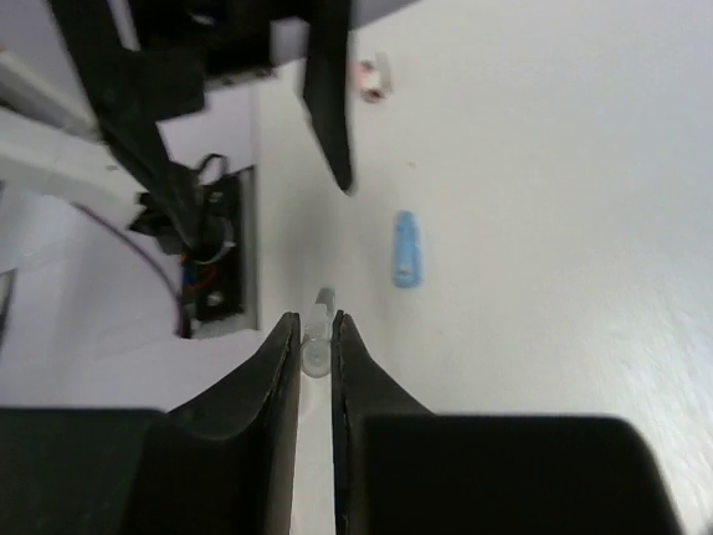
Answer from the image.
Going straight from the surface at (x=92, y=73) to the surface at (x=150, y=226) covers 0.32 m.
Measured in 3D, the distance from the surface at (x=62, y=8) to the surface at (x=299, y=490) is 0.43 m.
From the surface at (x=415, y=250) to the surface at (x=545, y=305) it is 0.14 m.
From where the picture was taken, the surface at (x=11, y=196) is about 0.92 m away.
